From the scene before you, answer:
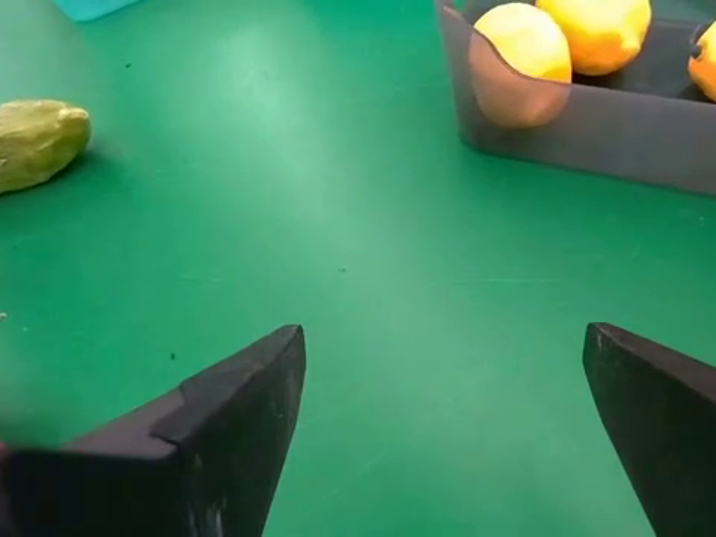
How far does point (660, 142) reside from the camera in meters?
0.213

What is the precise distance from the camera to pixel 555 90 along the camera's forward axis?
212 millimetres

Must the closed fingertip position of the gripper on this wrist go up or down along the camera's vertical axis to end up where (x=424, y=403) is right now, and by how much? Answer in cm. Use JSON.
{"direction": "down", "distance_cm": 3.9}

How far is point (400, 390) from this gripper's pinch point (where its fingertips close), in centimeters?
11.2

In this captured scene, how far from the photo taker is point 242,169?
29.3cm

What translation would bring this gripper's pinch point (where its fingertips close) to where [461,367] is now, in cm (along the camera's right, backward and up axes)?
(2.8, -10.6, -2.5)

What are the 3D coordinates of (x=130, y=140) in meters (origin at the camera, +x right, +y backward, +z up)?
(-0.143, -0.319, 0.081)

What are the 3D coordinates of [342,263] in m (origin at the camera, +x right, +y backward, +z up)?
(-0.007, -0.251, 0.003)

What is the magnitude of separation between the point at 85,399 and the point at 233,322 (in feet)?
0.246

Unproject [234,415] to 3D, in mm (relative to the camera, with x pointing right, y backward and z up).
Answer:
(-18, -75, -22)

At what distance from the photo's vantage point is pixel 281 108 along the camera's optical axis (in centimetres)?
31.3

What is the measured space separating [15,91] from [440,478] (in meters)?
0.386

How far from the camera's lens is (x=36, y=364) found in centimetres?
25.0

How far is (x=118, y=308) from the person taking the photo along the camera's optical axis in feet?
0.853

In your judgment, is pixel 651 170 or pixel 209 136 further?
pixel 209 136

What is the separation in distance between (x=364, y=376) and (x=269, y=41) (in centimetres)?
25.3

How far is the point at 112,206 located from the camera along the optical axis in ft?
0.968

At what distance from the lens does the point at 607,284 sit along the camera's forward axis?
0.220m

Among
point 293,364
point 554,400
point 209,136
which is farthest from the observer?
point 209,136

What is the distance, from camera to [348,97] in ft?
1.011

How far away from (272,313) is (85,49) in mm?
278

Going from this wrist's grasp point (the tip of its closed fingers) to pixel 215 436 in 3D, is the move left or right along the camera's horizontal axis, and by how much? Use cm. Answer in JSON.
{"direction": "left", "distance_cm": 3.8}

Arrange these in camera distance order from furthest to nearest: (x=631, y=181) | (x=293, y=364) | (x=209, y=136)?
(x=209, y=136), (x=631, y=181), (x=293, y=364)

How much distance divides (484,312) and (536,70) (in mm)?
119

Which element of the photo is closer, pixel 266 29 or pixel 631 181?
pixel 631 181

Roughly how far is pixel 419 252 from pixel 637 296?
104 millimetres

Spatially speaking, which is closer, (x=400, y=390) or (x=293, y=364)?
(x=293, y=364)
